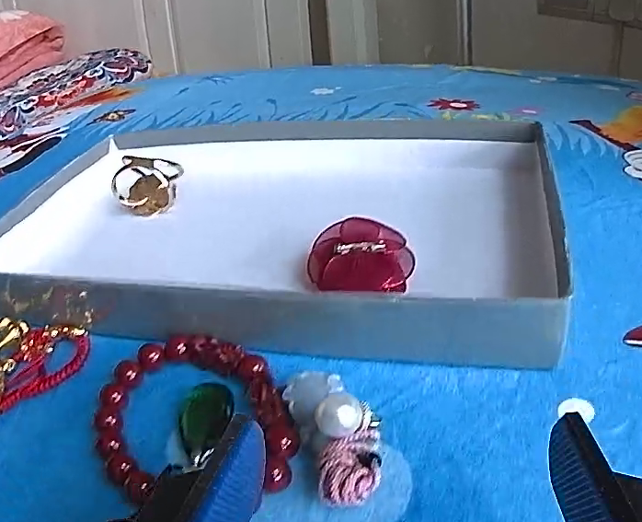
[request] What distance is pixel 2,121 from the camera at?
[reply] 77.8 cm
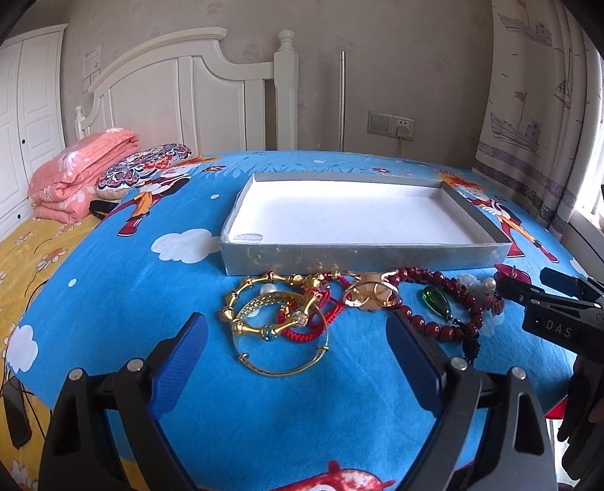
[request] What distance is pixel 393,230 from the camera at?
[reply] 25.7 cm
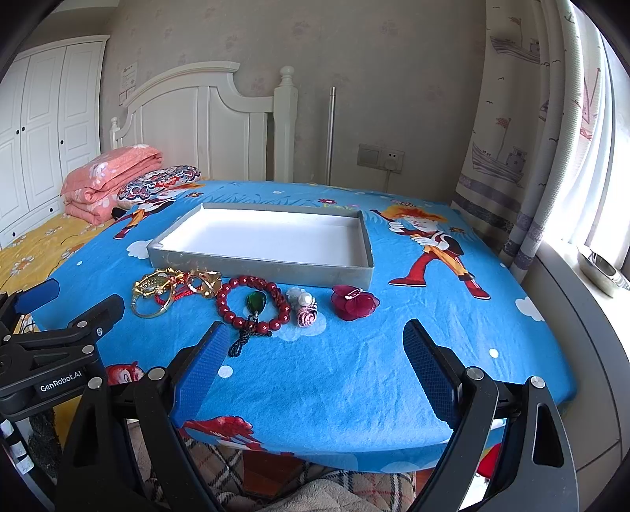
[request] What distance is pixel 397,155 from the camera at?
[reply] 83.2 cm
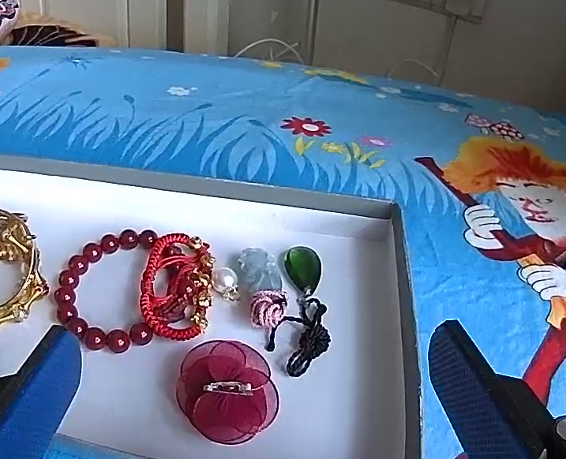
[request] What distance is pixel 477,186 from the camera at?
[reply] 37.1 cm
